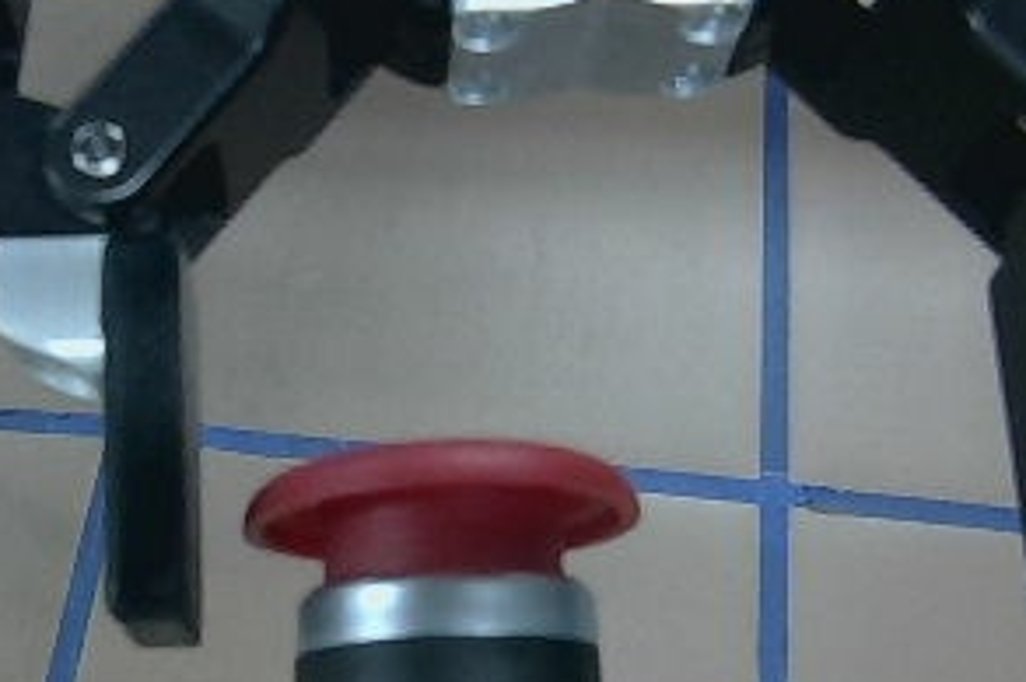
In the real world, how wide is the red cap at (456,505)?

About 0.012 meters, judging by the image.

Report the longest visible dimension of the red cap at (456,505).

Probably 0.036 meters.

